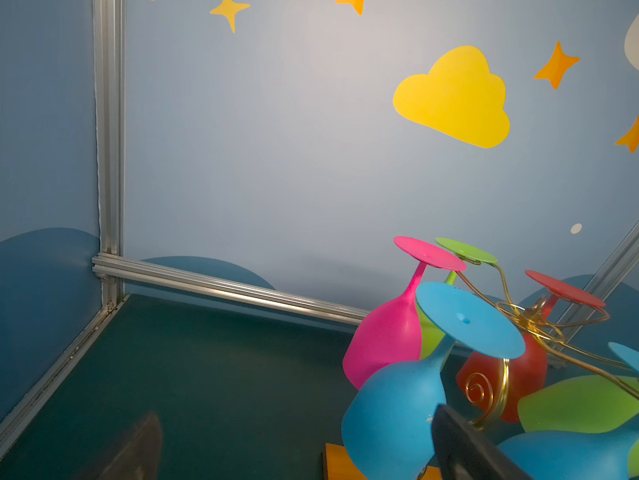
what is distance of the point at column 407, row 326 to the camera
a: 28.7 cm
b: 59.8 cm
a
Give the 3D distance separating the point at column 407, row 326 and the point at column 146, row 79.
a: 53.9 cm
b: 27.5 cm
a
What is the Euclidean distance between the point at column 454, row 327 and the point at column 395, row 389?
a: 49.4 cm
b: 7.2 cm
c: 13.7 cm
d: 26.0 cm
b
Under 71 cm from the camera, the point at column 245, row 97?
a: No
b: Yes
b
